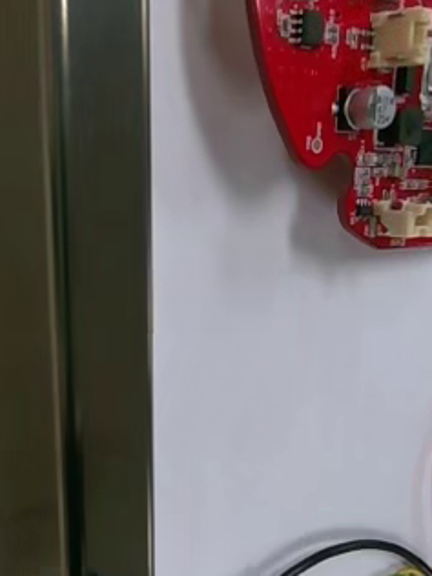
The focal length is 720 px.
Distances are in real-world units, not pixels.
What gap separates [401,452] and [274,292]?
0.050 m

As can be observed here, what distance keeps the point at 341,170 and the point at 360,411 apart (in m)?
0.048

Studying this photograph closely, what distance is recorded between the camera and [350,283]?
0.473 ft

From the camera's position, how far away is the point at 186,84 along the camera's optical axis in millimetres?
119

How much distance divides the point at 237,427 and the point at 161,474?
17mm

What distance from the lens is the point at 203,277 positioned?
0.126 meters

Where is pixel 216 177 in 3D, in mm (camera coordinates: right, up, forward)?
(0, 19, 125)

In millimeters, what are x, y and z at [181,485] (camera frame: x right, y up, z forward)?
(-6, -36, 129)

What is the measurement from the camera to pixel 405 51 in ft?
0.397

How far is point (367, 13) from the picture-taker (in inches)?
4.84

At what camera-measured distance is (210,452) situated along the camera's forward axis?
0.131 metres

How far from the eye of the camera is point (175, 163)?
0.120 metres

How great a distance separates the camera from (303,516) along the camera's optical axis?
0.145 metres

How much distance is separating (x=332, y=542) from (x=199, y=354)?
55 mm

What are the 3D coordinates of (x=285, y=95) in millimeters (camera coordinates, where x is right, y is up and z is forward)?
(10, 29, 115)

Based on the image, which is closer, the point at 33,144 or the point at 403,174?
the point at 33,144

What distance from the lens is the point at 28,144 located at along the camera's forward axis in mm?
106

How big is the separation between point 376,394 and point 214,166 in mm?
60

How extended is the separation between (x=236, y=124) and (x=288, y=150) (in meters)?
0.012
